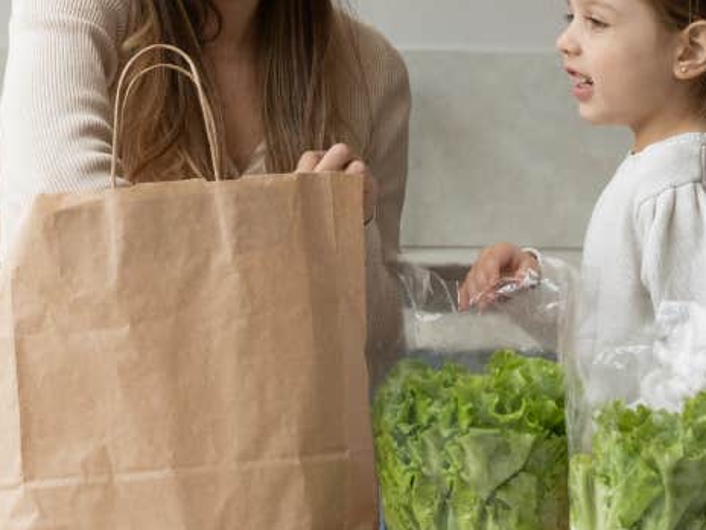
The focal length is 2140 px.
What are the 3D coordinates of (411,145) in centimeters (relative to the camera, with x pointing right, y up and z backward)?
(9, 19, -331)

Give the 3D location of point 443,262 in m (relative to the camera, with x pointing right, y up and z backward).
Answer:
(0.13, 0.00, -3.07)

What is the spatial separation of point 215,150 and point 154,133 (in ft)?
1.27

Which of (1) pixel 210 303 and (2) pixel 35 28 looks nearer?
(1) pixel 210 303

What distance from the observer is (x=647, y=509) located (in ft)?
4.07

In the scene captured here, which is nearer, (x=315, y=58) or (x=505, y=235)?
(x=315, y=58)

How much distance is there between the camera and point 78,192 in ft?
4.68

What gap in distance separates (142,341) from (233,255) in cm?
8

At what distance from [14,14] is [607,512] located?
0.77 meters

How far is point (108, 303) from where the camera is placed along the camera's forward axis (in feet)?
4.50

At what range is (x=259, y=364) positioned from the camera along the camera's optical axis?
139 centimetres

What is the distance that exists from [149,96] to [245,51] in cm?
17

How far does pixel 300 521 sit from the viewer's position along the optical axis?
1402 millimetres

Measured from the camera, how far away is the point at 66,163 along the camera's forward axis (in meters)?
1.67

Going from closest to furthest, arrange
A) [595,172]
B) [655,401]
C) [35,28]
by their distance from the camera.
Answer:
[655,401] < [35,28] < [595,172]

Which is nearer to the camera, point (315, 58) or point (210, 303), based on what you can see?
point (210, 303)

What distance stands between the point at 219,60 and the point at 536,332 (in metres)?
0.57

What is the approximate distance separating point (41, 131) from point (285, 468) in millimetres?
433

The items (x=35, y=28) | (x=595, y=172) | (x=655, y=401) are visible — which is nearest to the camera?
(x=655, y=401)

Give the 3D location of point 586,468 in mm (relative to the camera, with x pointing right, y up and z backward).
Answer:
(138, -120, -1267)

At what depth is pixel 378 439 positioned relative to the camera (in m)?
1.41

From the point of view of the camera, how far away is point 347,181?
4.67 ft

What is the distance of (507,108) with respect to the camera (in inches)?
129
